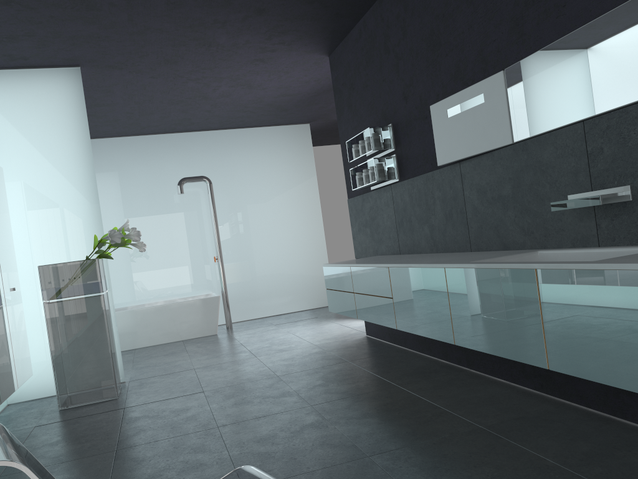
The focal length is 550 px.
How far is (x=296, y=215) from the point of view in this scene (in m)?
11.2

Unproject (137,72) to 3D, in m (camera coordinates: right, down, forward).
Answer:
(-2.30, -2.27, 7.00)

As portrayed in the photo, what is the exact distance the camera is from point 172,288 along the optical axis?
10.5m

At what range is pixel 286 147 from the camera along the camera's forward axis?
11183mm

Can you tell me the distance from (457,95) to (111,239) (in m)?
3.61

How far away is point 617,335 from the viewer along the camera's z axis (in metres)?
2.41

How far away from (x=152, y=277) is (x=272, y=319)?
2.39 metres

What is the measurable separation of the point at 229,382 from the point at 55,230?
8.92ft

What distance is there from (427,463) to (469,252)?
208 cm

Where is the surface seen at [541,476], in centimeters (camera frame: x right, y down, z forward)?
(114, 116, 284)

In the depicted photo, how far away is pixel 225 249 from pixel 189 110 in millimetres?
2840

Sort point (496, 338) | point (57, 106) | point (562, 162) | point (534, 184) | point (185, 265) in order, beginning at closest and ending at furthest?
point (496, 338) → point (562, 162) → point (534, 184) → point (57, 106) → point (185, 265)

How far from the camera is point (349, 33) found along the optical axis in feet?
21.8

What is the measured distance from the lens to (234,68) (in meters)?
7.36

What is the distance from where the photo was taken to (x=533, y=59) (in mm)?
3683

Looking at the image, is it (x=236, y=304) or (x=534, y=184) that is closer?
(x=534, y=184)

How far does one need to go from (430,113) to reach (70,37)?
379 cm

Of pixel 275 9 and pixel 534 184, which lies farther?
pixel 275 9

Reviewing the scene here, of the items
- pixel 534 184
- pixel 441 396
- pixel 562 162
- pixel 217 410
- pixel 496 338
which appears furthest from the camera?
pixel 217 410

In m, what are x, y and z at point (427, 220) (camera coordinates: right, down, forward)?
(1.06, -0.30, 5.39)

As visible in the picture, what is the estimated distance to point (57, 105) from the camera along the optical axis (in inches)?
253

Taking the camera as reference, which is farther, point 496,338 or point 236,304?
point 236,304

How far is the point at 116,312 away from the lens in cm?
907
